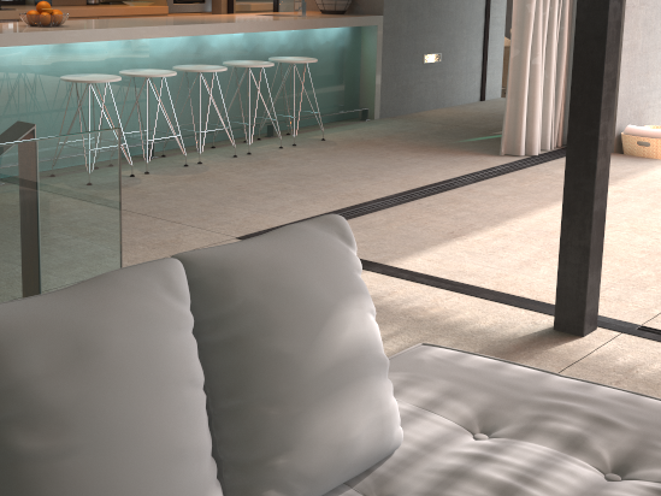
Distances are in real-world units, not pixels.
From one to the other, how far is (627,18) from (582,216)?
4394 mm

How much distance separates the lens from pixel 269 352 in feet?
6.15

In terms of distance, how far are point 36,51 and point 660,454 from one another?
17.2ft

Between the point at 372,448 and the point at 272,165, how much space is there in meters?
5.16

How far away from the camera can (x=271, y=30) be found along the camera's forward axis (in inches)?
313

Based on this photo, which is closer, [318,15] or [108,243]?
[108,243]

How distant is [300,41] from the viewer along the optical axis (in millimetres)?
8514

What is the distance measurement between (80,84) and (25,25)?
20.2 inches

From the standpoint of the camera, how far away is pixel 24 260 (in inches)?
89.7

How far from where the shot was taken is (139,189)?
628 cm

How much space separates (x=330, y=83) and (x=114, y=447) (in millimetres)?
7565

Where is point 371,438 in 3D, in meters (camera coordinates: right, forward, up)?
(0.08, 2.06, -0.36)

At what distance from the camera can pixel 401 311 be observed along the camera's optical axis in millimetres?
4281

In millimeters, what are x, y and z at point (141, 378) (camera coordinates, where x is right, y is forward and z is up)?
(-287, 1626, -197)

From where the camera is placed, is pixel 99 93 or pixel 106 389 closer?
pixel 106 389

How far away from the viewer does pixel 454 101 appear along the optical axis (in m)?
10.3

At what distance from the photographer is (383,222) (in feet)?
18.9

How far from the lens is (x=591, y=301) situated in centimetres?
406

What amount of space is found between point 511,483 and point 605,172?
2144 millimetres

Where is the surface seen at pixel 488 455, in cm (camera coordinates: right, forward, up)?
(31, 217, -41)

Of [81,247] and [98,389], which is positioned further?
[81,247]

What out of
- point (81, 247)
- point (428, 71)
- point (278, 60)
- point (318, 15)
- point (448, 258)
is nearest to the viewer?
point (81, 247)

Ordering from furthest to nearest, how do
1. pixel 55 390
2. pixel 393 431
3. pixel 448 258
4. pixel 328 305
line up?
pixel 448 258 > pixel 393 431 > pixel 328 305 > pixel 55 390
